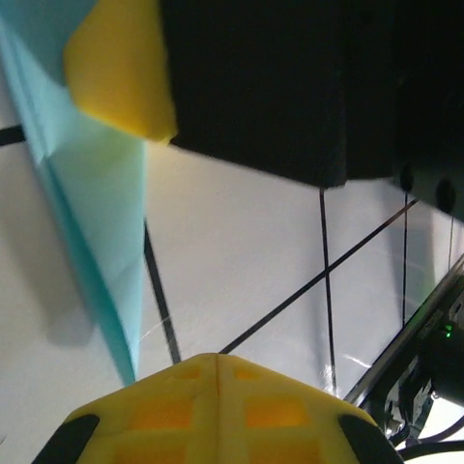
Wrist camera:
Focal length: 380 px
the paper @ [102, 213] offset above or below gripper aim (wrist camera): up by 2.9 cm
required lateral move for the paper @ [102, 213]: left
gripper advance to level with the paper @ [102, 213]: 3.3 cm
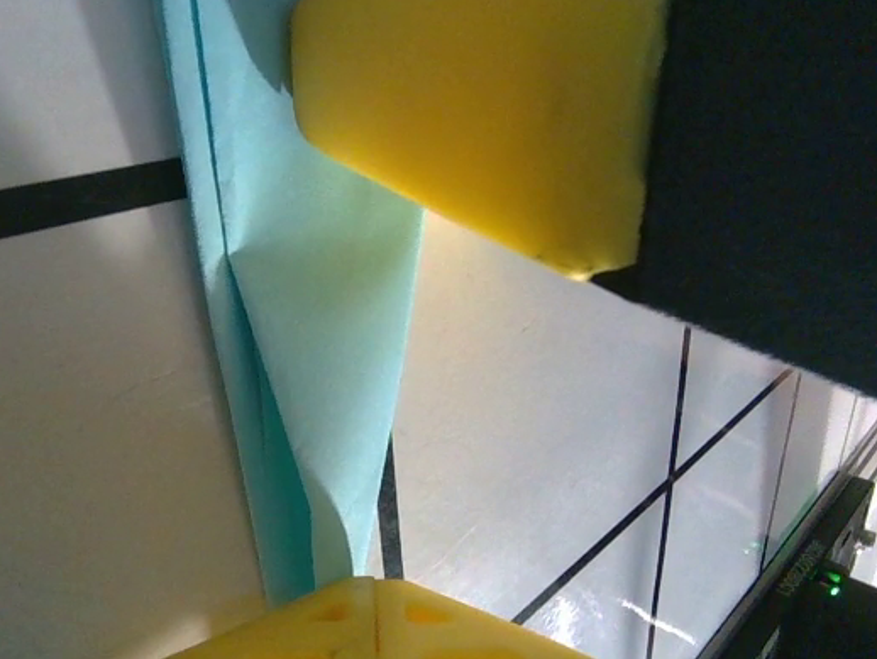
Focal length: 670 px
the paper @ [320, 332] offset above or below gripper aim (wrist camera): up by 4.0 cm
gripper advance to level with the paper @ [320, 332]: 0.5 cm
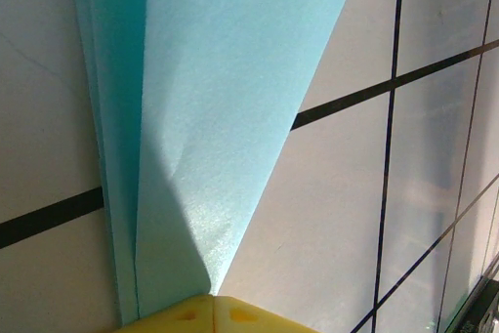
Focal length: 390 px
the paper plane @ [214, 84] offset above or below gripper aim (wrist camera): up by 5.4 cm
gripper advance to level with the paper plane @ [214, 84]: 1.0 cm
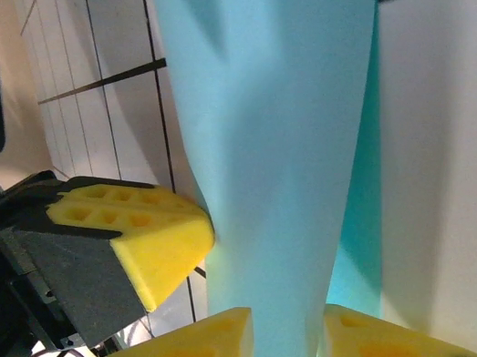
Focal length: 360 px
the paper @ [266, 106] offset above or below gripper aim (wrist camera): up by 4.8 cm
gripper advance to level with the paper @ [266, 106]: 3.7 cm
